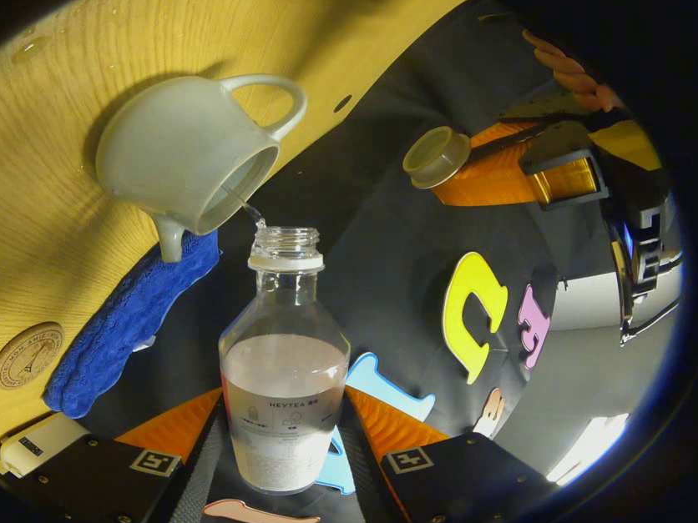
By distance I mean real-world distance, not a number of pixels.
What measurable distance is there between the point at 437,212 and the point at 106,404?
805 mm

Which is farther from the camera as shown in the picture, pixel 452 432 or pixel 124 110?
pixel 452 432

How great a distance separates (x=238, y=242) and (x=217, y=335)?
0.580 ft

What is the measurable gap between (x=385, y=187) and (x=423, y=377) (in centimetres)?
47.7

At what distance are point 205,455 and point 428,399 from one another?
59.5 cm

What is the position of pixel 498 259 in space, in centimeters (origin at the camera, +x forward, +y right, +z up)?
(69.3, 44.9, 1.1)

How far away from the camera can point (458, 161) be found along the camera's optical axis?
0.164 metres

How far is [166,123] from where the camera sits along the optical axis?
0.242 feet

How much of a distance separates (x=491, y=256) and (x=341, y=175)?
0.481 meters

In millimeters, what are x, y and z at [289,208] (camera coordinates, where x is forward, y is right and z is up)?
(468, -105, 110)

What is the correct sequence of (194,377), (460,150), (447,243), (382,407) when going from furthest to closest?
(447,243), (194,377), (460,150), (382,407)

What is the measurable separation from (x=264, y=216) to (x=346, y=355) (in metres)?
0.393

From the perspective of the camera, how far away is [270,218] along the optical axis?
448mm

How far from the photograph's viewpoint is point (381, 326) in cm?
49.0

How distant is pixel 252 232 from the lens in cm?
42.6

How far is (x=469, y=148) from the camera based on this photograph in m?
0.163

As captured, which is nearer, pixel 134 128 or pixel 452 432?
pixel 134 128

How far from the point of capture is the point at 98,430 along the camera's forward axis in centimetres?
19.7

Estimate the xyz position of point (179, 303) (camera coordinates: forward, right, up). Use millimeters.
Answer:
(340, -253, -72)

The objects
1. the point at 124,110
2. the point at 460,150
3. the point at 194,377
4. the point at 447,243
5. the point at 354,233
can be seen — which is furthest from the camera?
the point at 447,243

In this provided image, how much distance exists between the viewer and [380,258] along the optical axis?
525mm

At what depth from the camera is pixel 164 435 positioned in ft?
0.203
